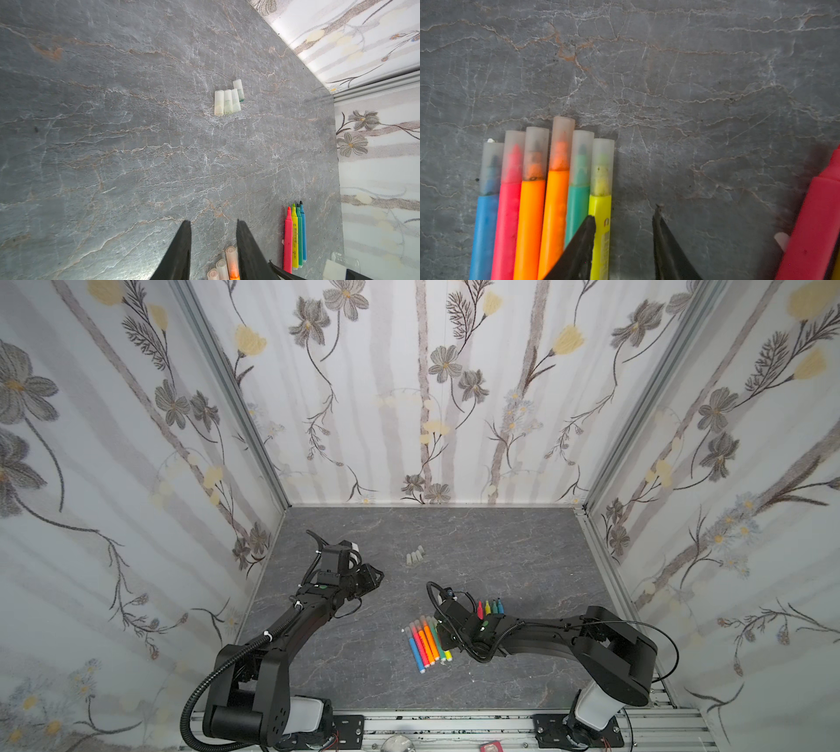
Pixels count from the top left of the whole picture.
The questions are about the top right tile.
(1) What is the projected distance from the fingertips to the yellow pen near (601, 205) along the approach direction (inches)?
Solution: Close to 0.4 in.
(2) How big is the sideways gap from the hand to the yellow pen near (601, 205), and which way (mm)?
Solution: My estimate is 12 mm to the left.
